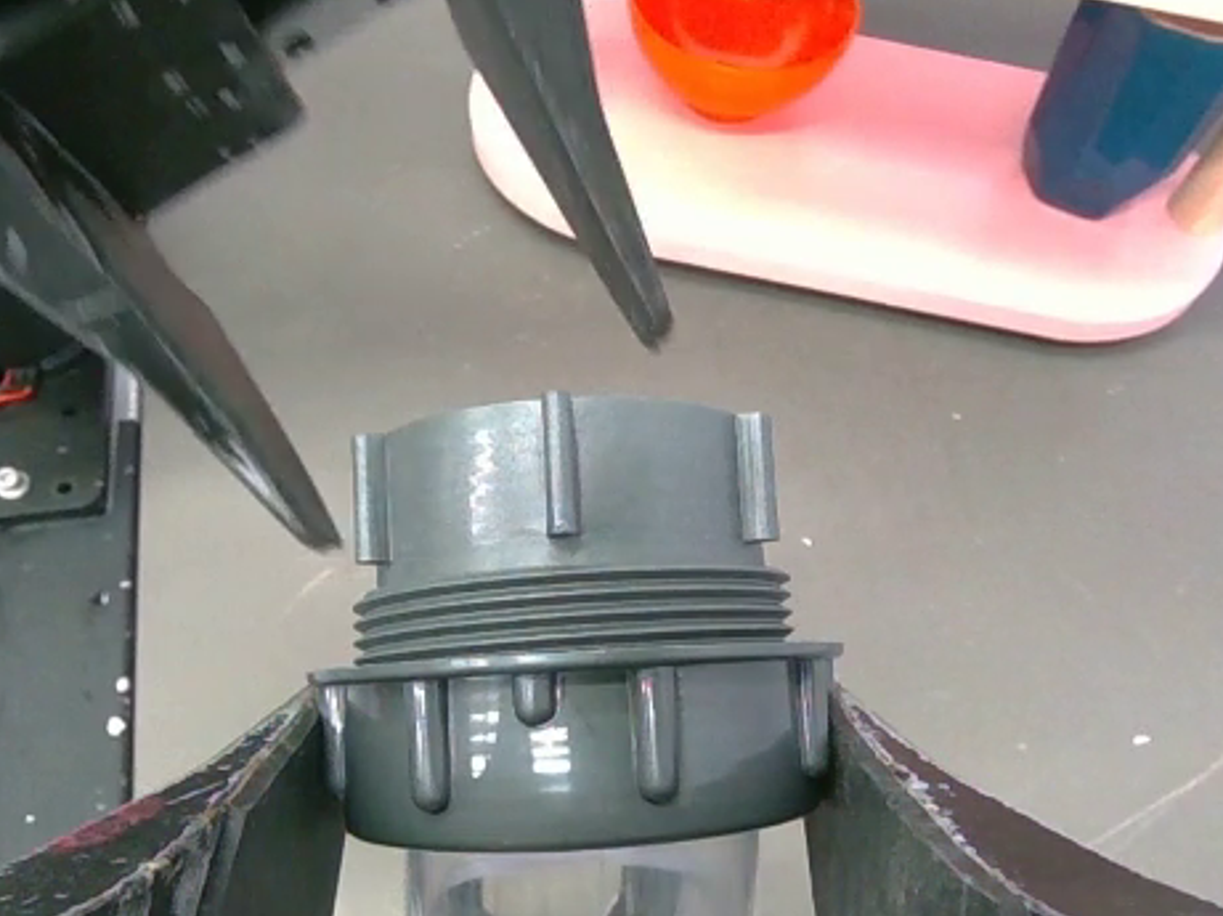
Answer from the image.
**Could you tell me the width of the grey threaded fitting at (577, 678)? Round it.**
5 cm or so.

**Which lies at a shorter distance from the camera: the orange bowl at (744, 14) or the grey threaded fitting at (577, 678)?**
The closer one is the grey threaded fitting.

